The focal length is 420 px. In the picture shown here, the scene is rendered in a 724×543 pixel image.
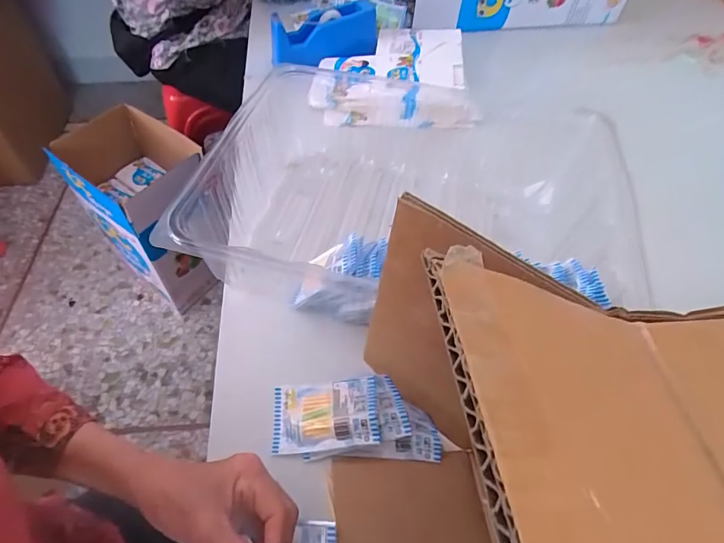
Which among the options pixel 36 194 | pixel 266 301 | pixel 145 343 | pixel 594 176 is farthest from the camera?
pixel 36 194

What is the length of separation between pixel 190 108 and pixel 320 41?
0.50 metres

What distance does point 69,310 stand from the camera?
46.18 inches

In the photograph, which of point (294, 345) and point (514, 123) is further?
point (514, 123)

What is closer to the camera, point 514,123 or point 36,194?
point 514,123

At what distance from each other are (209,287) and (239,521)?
0.98 m

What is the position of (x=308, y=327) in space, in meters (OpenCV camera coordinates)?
(-0.067, 0.065, 0.501)

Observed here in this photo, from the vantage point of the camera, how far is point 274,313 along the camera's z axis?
1.641 ft

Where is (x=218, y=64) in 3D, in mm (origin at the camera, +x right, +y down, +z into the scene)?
(-346, -497, 929)

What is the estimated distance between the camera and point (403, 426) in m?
0.41

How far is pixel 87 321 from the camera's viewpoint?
1.15m

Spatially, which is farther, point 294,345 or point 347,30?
point 347,30

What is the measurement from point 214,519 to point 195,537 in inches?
0.68

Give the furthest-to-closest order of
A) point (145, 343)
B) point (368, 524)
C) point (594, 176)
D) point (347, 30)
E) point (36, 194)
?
1. point (36, 194)
2. point (145, 343)
3. point (347, 30)
4. point (594, 176)
5. point (368, 524)

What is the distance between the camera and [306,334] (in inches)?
19.72

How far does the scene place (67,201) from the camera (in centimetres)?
136.6

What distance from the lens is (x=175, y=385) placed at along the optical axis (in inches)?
42.80

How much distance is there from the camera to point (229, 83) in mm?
967

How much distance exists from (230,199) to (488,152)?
38.9 centimetres

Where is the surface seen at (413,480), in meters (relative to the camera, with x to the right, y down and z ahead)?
(0.043, 0.190, 0.410)

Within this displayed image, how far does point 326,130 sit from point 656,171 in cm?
56.7

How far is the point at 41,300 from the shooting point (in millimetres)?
1174

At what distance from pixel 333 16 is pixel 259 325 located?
600 mm
